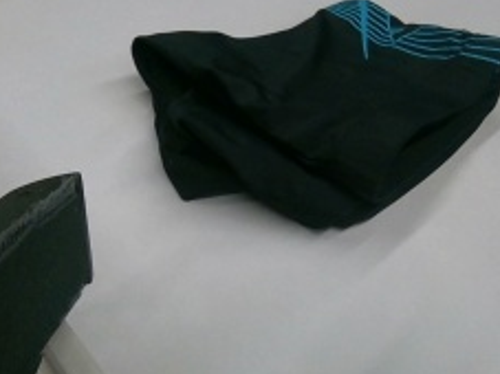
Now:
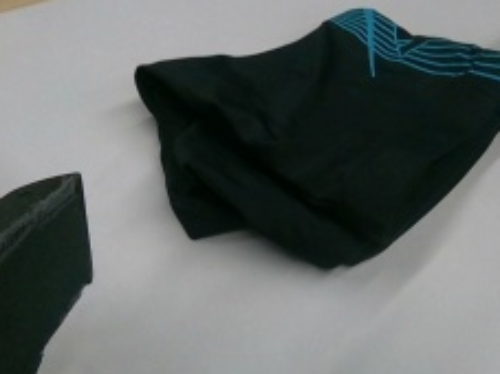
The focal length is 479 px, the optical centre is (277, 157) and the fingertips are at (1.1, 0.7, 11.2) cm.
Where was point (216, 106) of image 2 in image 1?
[212, 72]
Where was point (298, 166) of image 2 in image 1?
[291, 127]
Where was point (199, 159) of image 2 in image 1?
[193, 116]
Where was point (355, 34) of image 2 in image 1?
[349, 21]
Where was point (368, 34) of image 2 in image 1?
[362, 21]
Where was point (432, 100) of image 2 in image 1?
[424, 78]
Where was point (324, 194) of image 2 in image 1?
[317, 154]
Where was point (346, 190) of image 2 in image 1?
[339, 149]
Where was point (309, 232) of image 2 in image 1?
[302, 192]
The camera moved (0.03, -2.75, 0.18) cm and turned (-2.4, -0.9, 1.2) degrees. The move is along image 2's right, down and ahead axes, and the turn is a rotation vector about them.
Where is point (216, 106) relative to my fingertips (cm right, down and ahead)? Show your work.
In image 1: (212, 72)
Lens distortion: small
Corrected for the turn = (212, 72) rotated by (2.4, 0.9, -1.2) degrees = (217, 53)
Disparity in y = 53 - 106 = -53 px
Pixels from centre = 53 - 157 = -104 px
Depth = (focal length * move down - pixels from centre * move ahead) / disparity = (479 * (-2.75) - (-104) * 0.18) / (-53) = (-1317.25 - (-18.72)) / (-53) = -1298.53 / (-53) = 24.5 cm
Right of the camera = (x - centre x) * depth / focal length = (216 - 277) * 24.5 / 479 = -3.1 cm
Down from the camera = (y - centre y) * depth / focal length = (106 - 157) * 24.5 / 479 = -2.6 cm
From the fingertips = (right, down, depth) - fingertips = (-3.1, -2.6, 24.5) - (1.1, 0.7, 11.2) = (-4.2, -3.3, 13.3) cm
Would the fingertips close on that exact spot? no
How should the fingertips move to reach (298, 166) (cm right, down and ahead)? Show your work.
In image 1: (291, 127)
Lens distortion: small
Corrected for the turn = (291, 127) rotated by (2.4, 0.9, -1.2) degrees = (298, 106)
Disparity in y = 106 - 166 = -60 px
Pixels from centre = 106 - 157 = -51 px
Depth = (focal length * move down - pixels from centre * move ahead) / disparity = (479 * (-2.75) - (-51) * 0.18) / (-60) = (-1317.25 - (-9.18)) / (-60) = -1308.07 / (-60) = 21.8 cm
Right of the camera = (x - centre x) * depth / focal length = (298 - 277) * 21.8 / 479 = 1.0 cm
Down from the camera = (y - centre y) * depth / focal length = (166 - 157) * 21.8 / 479 = 0.4 cm
From the fingertips = (right, down, depth) - fingertips = (1.0, 0.4, 21.8) - (1.1, 0.7, 11.2) = (-0.1, -0.3, 10.6) cm
Would the fingertips close on that exact spot? no
